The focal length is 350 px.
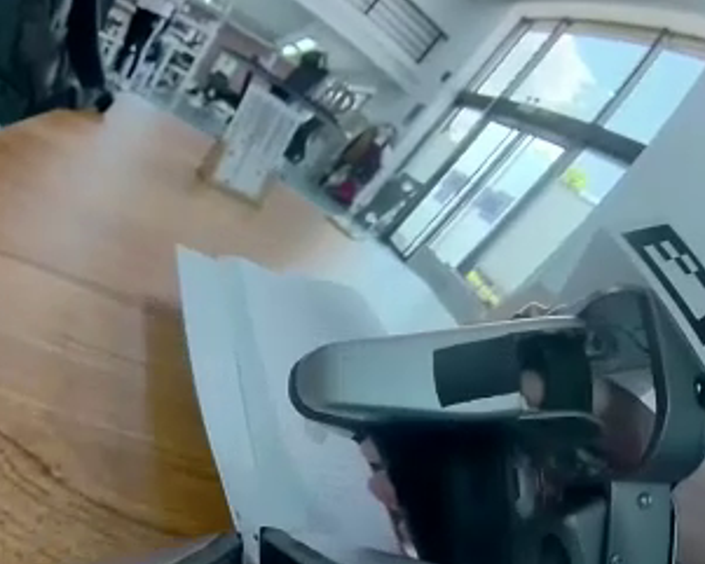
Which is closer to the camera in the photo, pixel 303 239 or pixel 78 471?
pixel 78 471

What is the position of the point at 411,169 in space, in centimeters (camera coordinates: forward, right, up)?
(534.9, 86.7, 161.5)

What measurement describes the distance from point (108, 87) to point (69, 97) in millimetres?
94

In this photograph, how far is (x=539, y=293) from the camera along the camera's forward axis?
3121 mm

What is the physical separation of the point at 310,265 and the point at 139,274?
27.5cm

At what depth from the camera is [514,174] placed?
4.175m

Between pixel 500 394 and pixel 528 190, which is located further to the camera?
pixel 528 190

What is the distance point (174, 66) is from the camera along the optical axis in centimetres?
441.0

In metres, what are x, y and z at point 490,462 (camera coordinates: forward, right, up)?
(0.127, 0.056, -0.065)

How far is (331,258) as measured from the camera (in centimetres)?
57.1

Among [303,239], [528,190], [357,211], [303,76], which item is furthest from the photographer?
[357,211]

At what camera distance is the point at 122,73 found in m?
2.982

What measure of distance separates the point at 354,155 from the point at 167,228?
5.604 meters

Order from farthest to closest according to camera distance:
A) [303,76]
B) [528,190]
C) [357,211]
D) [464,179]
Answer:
[357,211] → [464,179] → [528,190] → [303,76]

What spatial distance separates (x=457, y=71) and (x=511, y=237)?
113.50 inches

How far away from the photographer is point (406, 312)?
646mm

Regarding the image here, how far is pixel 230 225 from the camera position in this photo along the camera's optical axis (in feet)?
1.236

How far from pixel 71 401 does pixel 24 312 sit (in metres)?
0.052

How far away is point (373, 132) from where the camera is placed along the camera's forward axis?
5525mm

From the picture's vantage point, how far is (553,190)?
12.244 ft

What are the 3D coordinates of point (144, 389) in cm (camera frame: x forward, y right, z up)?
(13.2, -9.0, -4.6)

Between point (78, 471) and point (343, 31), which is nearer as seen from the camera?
point (78, 471)

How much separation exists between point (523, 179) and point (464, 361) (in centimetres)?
451.6
